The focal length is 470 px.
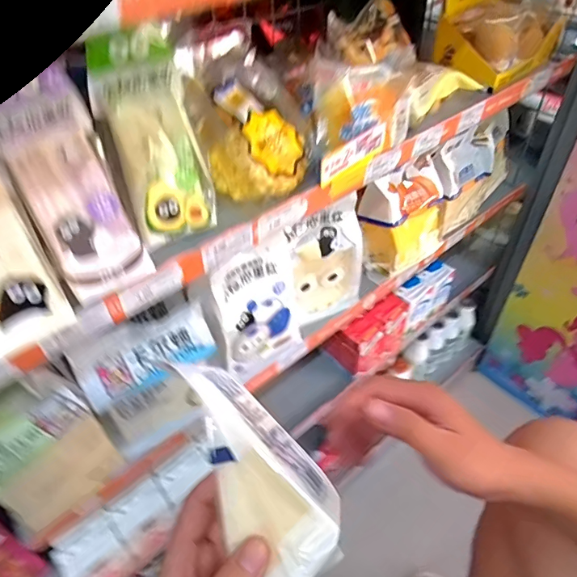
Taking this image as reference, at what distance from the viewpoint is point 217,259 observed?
411 millimetres

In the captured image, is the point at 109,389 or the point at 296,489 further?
the point at 109,389

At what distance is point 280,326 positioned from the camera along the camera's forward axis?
1.854 ft

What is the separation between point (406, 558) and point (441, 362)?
425mm

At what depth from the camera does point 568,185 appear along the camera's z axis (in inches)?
32.68

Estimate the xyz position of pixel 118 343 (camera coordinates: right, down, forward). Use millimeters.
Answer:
(-163, 52, 448)

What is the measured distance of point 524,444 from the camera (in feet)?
1.555

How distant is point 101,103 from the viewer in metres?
0.366

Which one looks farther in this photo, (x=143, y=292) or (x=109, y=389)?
(x=109, y=389)

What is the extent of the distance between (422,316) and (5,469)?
700mm

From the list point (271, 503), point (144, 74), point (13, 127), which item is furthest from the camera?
point (144, 74)

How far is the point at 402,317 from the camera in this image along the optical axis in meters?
0.817

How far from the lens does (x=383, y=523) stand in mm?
925

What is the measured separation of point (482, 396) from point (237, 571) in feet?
3.693

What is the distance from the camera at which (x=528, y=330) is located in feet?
3.398

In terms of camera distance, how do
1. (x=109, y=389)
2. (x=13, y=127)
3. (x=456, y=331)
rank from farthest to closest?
(x=456, y=331) > (x=109, y=389) > (x=13, y=127)

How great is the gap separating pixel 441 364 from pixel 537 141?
0.583 meters

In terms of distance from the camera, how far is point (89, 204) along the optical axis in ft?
1.159

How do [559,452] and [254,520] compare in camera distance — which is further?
[559,452]

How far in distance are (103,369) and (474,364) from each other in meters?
0.995

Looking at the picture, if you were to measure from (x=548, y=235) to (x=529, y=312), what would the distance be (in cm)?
18.9

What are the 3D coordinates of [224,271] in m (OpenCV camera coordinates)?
(-0.068, -0.018, 0.492)

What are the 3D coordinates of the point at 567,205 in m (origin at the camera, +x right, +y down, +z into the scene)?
(0.506, -0.150, 0.848)
